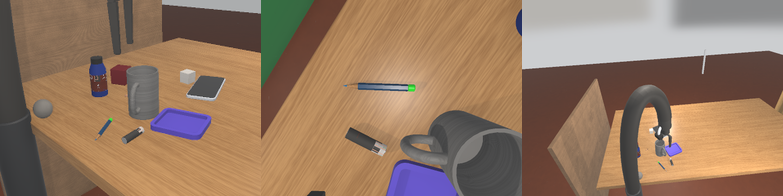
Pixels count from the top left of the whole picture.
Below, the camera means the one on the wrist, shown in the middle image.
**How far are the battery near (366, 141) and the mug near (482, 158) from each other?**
About 13.3 centimeters

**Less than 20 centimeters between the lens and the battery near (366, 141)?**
No

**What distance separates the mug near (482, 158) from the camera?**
About 24.7 centimeters

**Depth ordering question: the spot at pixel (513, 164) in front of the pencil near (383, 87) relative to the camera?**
Yes

